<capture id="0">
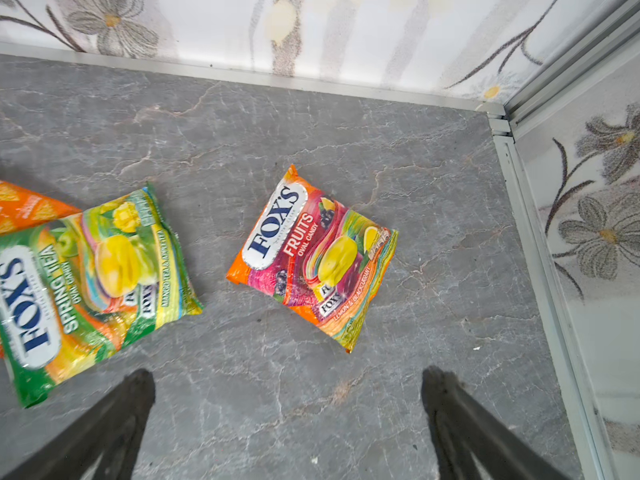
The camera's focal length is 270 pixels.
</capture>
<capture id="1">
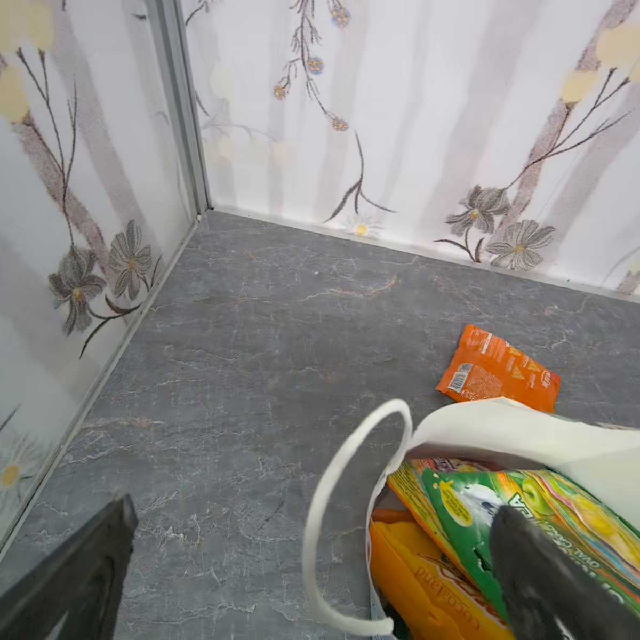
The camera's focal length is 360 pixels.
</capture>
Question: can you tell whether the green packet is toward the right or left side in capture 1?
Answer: right

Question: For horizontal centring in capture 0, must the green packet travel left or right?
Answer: right

